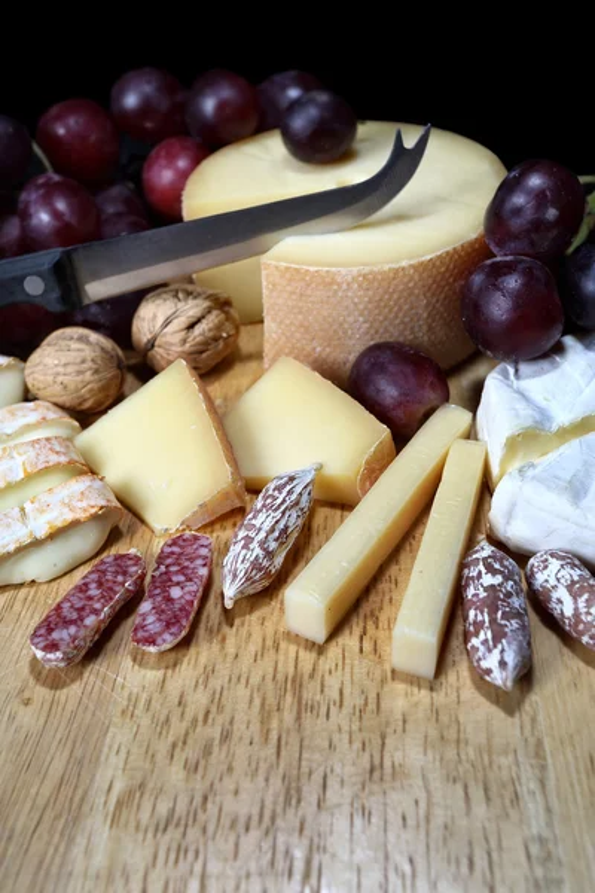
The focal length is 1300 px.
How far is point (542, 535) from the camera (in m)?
0.377
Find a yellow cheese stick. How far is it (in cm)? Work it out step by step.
Position in the image: (372, 529)
Opposite edges: (295, 630), (461, 410)
Size in the image = √((461 − 295)² + (630 − 410)²) = 276 px
True size ≈ 8.0 cm
Depth = focal length × true size ÷ size in the image = 1300 × 8.0 ÷ 276 = 37.7 cm
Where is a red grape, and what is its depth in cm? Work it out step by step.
Position in the image: (512, 308)
Opposite edges: (488, 261), (536, 356)
Size in the image = √((536 − 488)² + (356 − 261)²) = 106 px
True size ≈ 3.3 cm
Depth = focal length × true size ÷ size in the image = 1300 × 3.3 ÷ 106 = 40.5 cm
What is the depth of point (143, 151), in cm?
53.8
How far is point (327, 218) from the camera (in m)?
0.453
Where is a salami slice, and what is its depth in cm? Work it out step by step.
Position in the image: (173, 591)
Opposite edges: (149, 651), (198, 533)
Size in the image = √((198 − 149)² + (651 − 533)²) = 128 px
True size ≈ 3.7 cm
Depth = focal length × true size ÷ size in the image = 1300 × 3.7 ÷ 128 = 37.6 cm
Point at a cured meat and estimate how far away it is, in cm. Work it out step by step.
Position in the image: (496, 616)
Opposite edges: (484, 541), (506, 691)
Size in the image = √((506 − 484)² + (691 − 541)²) = 152 px
True size ≈ 4.1 cm
Depth = focal length × true size ÷ size in the image = 1300 × 4.1 ÷ 152 = 35.1 cm
